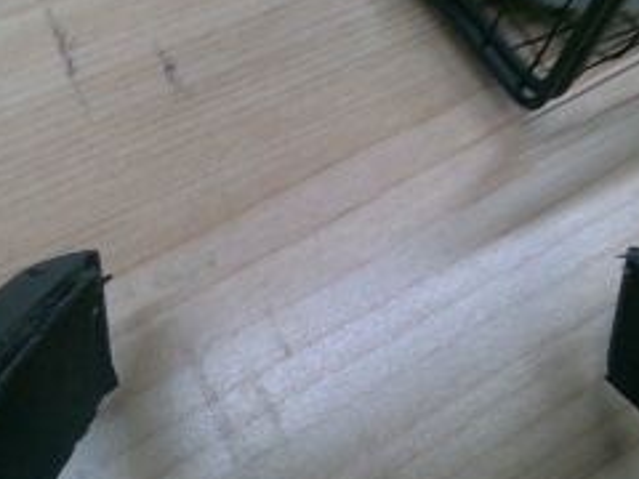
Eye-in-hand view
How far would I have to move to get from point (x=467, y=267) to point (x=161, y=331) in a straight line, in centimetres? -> 6.3 cm.
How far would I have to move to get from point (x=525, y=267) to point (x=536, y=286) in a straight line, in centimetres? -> 0.4 cm.
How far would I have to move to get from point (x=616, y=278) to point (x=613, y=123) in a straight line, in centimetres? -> 3.8 cm.
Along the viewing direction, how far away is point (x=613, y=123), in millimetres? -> 133 mm.
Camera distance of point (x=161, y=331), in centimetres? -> 11.3 cm.
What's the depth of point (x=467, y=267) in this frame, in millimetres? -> 119 mm.
